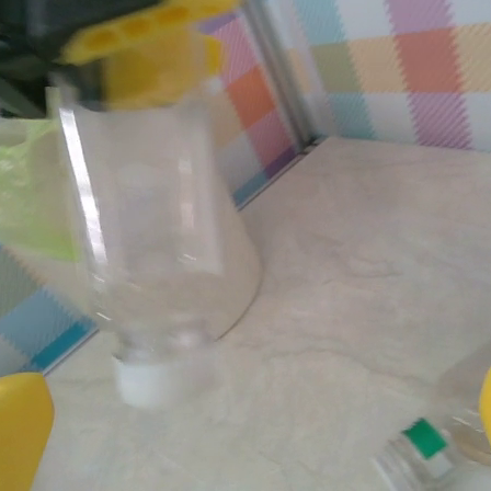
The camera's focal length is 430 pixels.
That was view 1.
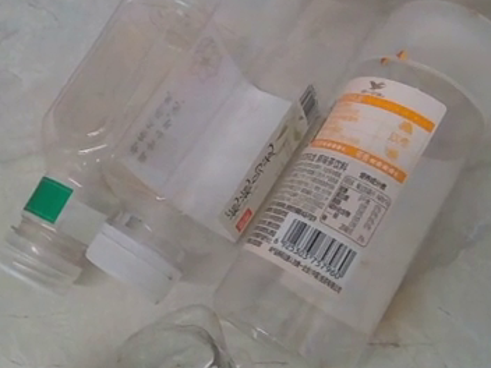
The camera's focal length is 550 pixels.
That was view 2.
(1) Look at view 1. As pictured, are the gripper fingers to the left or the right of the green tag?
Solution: left
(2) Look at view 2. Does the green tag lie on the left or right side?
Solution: left
